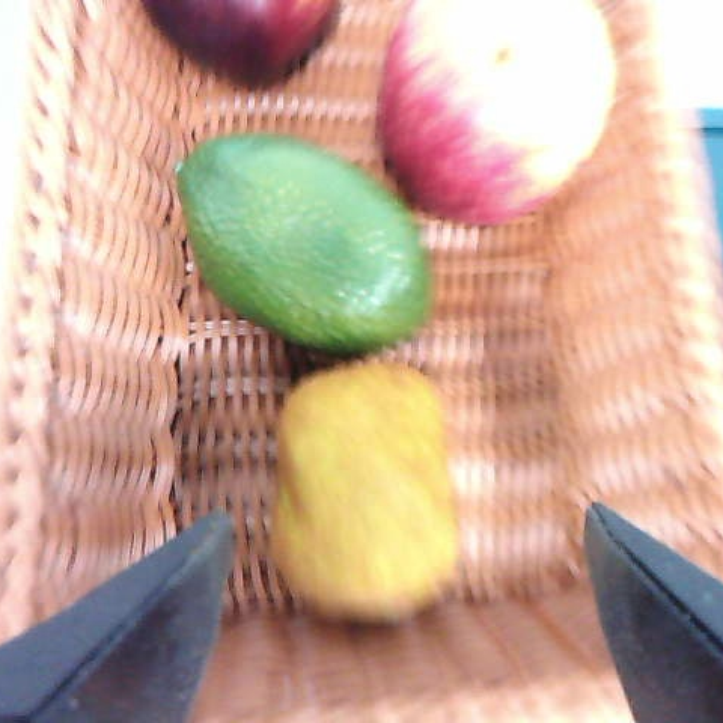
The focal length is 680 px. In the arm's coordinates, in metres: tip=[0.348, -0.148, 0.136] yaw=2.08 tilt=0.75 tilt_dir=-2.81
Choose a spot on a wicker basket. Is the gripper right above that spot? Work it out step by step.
Wicker basket: at (577, 347)
Going straight down, the gripper lands at: (377, 560)
Offset right in the picture ≈ 0.070 m
Offset up in the picture ≈ 0.072 m
Picture right, in the arm's axes = (cos(yaw), sin(yaw)) = (cos(2.08), sin(2.08)) = (-0.487, 0.873)
Picture up, in the arm's axes = (-sin(yaw), cos(yaw)) = (-0.873, -0.487)
Move = offset right × picture right + offset up × picture up = 0.070 × (-0.487, 0.873) + 0.072 × (-0.873, -0.487) = (-0.097, 0.026) m
Target = tip + move = (0.348, -0.148) + (-0.097, 0.026) = (0.251, -0.122) m
Distance to move = √((-0.097)² + 0.026²) = 0.100 m
Lined up (within 0.02 m)? 0.100 ≥ 0.02, so no
